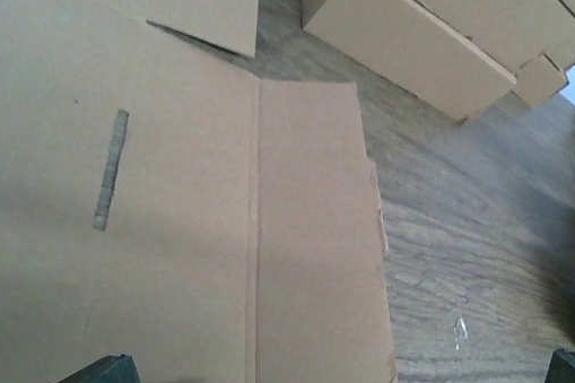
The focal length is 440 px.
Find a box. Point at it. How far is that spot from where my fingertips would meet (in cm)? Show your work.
Where the fingertips would meet: pixel (342, 381), depth ≈ 9.5 cm
Box: pixel (356, 11), depth ≈ 30.6 cm
Forward = object depth − fingertip depth = 30.6 − 9.5 = 21.1 cm
Right of the fingertips ≈ 1.1 cm
Down from the fingertips ≈ -17.9 cm
Distance = √(forward² + right² + down²) = √(21.1² + 1.1² + (-17.9)²) = 27.7 cm
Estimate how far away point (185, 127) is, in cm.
21.1
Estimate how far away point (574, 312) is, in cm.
39.4
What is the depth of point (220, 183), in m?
0.21
